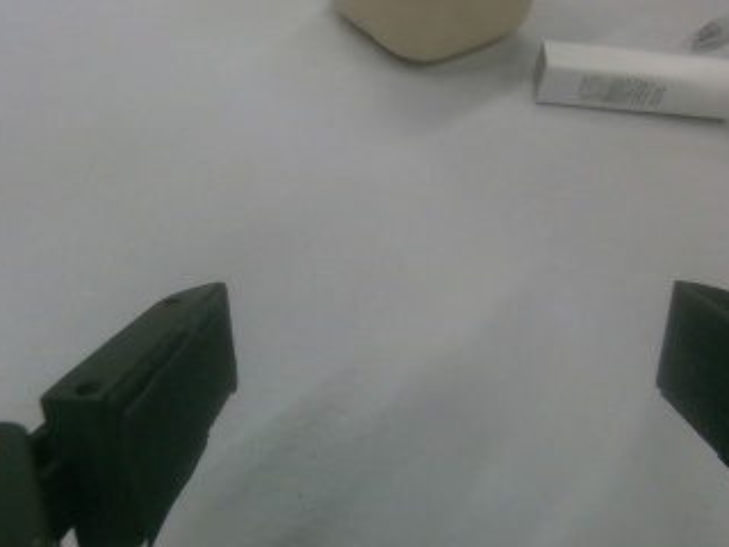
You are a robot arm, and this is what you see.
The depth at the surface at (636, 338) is 14.6 cm.
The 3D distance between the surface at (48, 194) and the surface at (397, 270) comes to 12.0 cm.
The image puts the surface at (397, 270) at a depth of 15.9 cm.
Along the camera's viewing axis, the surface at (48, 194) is 17.3 cm out.
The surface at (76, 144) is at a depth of 18.7 cm.
